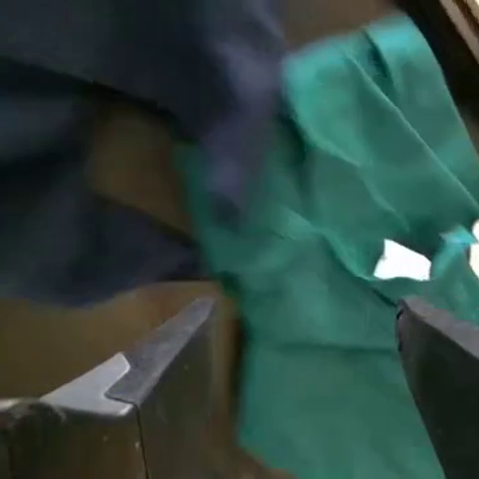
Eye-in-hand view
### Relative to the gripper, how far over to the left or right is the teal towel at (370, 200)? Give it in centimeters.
4.6 to the right

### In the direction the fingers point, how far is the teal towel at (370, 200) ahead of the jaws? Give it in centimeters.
14.2

